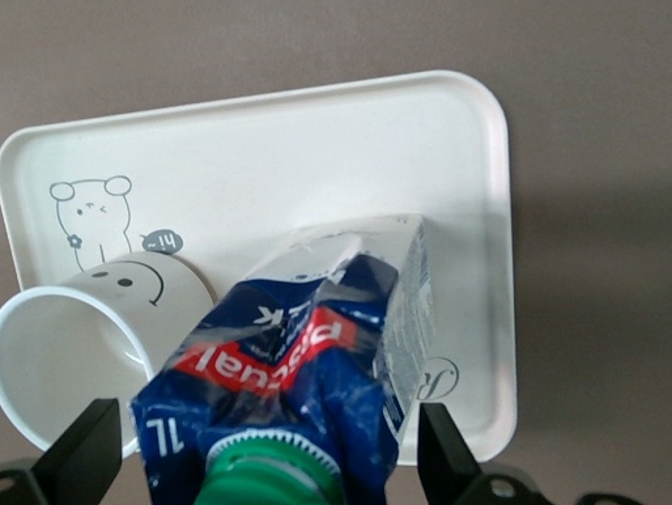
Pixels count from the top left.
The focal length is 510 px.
Prompt: distance from camera to the milk at pixel (290, 347) in centimetres? Roughly is fine. Write numbers in words.
Response: thirteen centimetres

Prompt: What is the Euclidean distance between the milk at pixel (290, 347) and the spot at (460, 504) in centimetres? Roughly is fine. Write numbers in words.
Response: five centimetres

Prompt: Using depth, how far is the spot at (343, 461) from the spot at (586, 9) in centimetres? Roughly is fine. Write numbers in words.
Response: twenty-four centimetres

Prompt: Which has the larger depth value, the spot at (343, 461) or the spot at (314, 306)?
Response: the spot at (314, 306)

Prompt: How far back from the lens is the spot at (233, 271) in centimetres? Roughly is fine. Write numbers in words.
Response: thirty-one centimetres

Prompt: Can you estimate how far the spot at (233, 271) is from the spot at (403, 145) in centimetres? Roughly is fine. Write numbers in words.
Response: thirteen centimetres

